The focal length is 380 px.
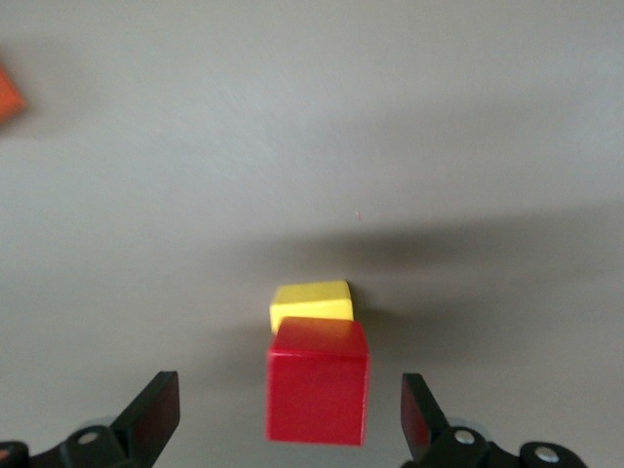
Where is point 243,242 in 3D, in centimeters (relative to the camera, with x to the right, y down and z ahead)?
(-5.2, 0.3, 27.7)

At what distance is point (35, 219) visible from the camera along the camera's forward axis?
0.906 ft

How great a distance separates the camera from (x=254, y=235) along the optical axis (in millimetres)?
276

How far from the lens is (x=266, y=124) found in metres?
0.265

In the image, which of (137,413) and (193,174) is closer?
(137,413)

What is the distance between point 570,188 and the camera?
26.9cm

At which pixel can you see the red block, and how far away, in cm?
[318,381], 19.0 cm

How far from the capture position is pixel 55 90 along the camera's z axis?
263 mm

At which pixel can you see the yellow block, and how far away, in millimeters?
(311,303), 240 millimeters

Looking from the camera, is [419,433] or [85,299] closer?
[419,433]

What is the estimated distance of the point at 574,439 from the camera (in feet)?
0.969

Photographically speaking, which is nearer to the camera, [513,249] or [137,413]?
[137,413]

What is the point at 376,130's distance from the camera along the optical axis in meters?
0.265

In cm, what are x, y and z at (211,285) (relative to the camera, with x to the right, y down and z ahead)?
(-7.7, 3.5, 28.1)

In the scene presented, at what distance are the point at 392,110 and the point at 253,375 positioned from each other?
0.222 m

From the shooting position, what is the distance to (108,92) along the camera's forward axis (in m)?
0.263

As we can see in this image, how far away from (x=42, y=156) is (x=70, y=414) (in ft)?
0.659

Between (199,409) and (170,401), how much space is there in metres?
0.174

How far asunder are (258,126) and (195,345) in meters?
0.171
